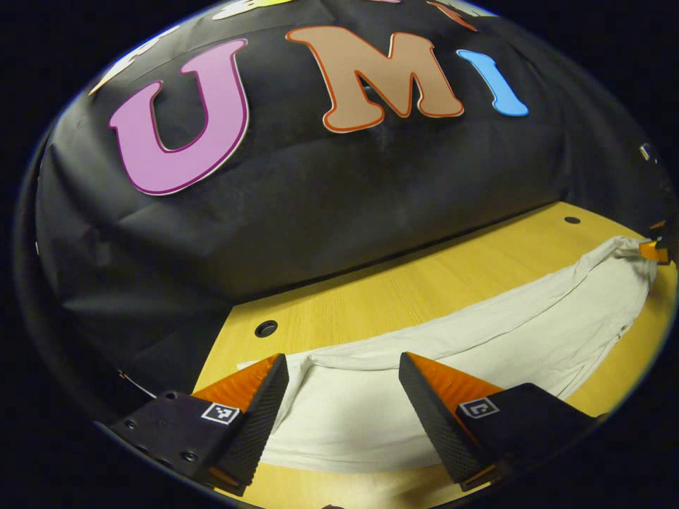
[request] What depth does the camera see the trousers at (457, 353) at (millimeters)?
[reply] Approximately 229 mm.
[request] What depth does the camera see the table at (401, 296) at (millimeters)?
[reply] Approximately 394 mm.
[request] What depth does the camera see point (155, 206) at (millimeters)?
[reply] Approximately 286 mm.
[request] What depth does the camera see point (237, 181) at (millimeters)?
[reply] Approximately 309 mm.
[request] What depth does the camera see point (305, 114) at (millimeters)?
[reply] Approximately 274 mm.
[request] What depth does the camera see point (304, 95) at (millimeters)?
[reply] Approximately 254 mm.
